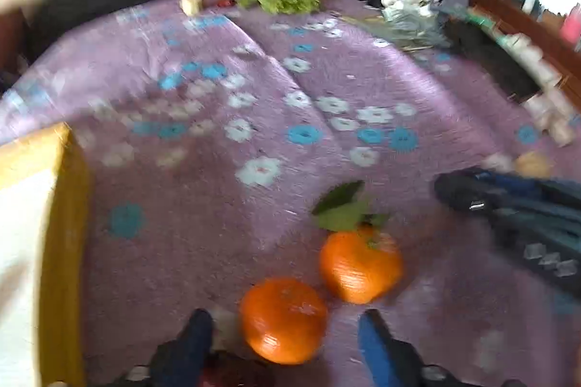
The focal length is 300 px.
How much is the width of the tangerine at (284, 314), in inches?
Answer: Approximately 1.3 in.
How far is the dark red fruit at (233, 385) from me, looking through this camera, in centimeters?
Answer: Estimated at 10.0 cm.
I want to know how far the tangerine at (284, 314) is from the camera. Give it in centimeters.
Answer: Roughly 10.5 cm.
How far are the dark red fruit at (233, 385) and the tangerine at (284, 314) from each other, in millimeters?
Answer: Approximately 34 mm.
